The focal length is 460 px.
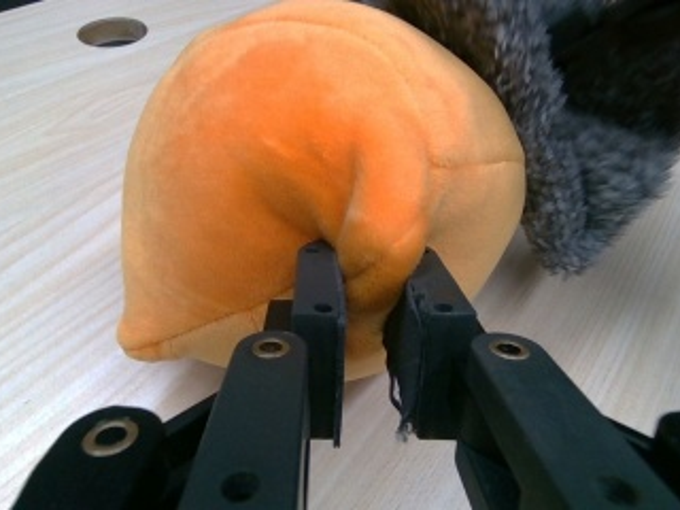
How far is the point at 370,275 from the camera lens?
92mm

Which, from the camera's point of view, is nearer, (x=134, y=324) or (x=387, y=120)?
(x=387, y=120)

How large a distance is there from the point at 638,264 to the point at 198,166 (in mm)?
223

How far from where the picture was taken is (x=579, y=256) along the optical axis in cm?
17.9

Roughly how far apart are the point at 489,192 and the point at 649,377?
0.461 ft

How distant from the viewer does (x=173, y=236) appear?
0.103 m

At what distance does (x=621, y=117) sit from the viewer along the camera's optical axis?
0.521ft

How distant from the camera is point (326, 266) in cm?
9.0

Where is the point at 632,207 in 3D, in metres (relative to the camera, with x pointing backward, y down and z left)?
(-0.166, -0.017, -0.103)

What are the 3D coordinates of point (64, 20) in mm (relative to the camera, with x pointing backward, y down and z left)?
(-344, -181, 212)

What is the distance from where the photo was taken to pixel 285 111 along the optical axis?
0.090m

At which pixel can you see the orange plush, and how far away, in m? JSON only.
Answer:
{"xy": [319, 160], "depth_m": 0.091}

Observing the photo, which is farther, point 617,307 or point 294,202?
point 617,307

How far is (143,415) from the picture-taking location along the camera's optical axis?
0.061m

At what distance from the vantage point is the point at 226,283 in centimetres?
10.5

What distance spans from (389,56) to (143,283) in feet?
0.273

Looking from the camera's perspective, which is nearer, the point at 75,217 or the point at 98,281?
the point at 98,281
